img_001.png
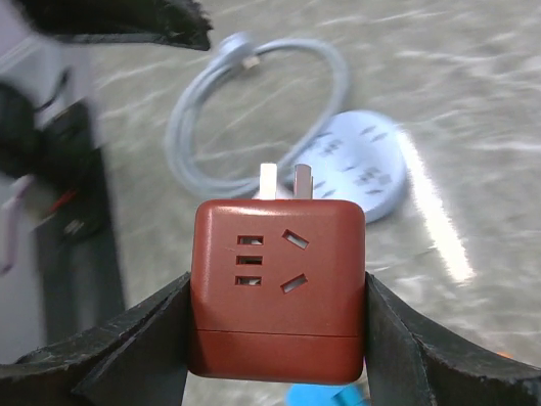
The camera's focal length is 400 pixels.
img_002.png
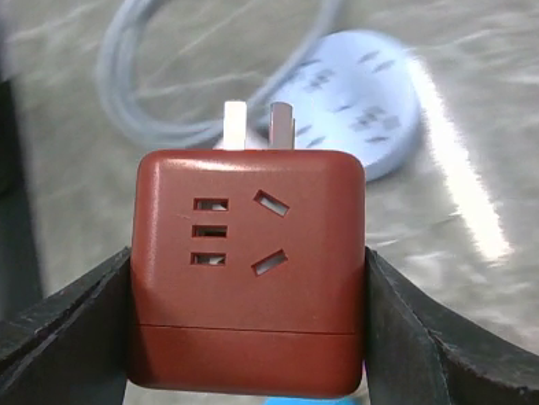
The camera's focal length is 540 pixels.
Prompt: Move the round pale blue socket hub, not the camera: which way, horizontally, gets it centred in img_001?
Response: left

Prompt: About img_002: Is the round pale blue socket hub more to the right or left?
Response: right

